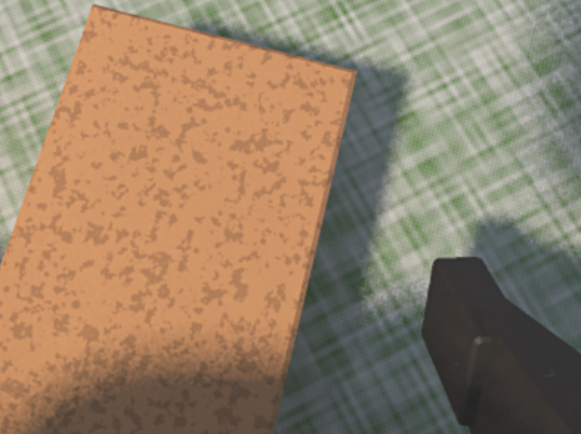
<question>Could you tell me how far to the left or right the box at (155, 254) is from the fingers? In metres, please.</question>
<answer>right by 0.008</answer>
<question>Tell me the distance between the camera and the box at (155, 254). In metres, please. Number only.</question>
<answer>0.111</answer>
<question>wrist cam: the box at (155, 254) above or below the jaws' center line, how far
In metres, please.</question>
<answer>up by 0.006</answer>
